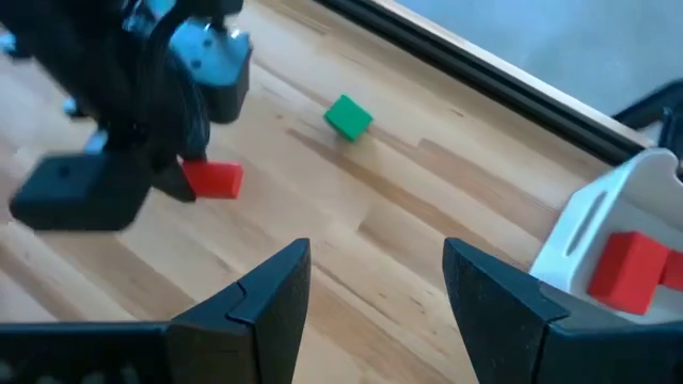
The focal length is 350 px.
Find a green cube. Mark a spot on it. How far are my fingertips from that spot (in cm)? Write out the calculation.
Where the fingertips would meet: pixel (381, 251), depth ≈ 10.9 cm
Green cube: pixel (347, 117), depth ≈ 32.7 cm
Forward = object depth - fingertip depth = 32.7 - 10.9 = 21.8 cm
Right of the fingertips ≈ -1.1 cm
Down from the fingertips ≈ -9.0 cm
Straight-line distance = √(forward² + right² + down²) = √(21.8² + (-1.1)² + (-9.0)²) = 23.6 cm
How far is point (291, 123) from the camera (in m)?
0.352
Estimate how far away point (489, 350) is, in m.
0.078
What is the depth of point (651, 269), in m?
0.278
